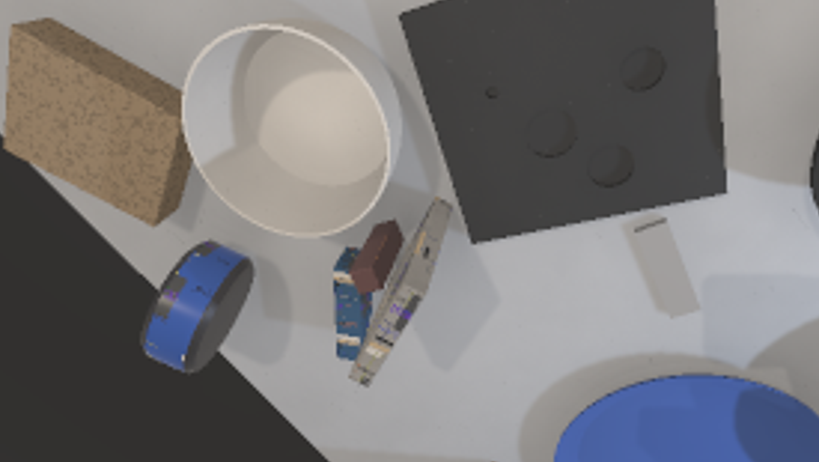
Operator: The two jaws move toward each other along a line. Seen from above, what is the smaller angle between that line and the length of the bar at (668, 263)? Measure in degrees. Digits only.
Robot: 62
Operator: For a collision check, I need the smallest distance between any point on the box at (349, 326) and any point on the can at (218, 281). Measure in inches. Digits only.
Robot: 2
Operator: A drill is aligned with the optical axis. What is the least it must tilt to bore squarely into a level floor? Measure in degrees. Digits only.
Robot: 31
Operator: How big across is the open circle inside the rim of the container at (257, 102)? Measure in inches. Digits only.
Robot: 4
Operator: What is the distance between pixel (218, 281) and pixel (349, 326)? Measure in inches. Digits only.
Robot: 4
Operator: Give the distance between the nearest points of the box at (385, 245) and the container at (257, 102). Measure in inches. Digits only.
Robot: 1
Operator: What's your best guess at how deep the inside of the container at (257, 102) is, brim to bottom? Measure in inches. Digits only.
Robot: 2
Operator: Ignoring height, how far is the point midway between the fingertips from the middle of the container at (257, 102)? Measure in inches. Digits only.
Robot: 6
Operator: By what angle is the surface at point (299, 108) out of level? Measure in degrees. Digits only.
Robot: 0
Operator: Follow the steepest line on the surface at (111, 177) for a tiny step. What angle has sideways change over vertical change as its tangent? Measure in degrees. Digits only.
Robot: 90
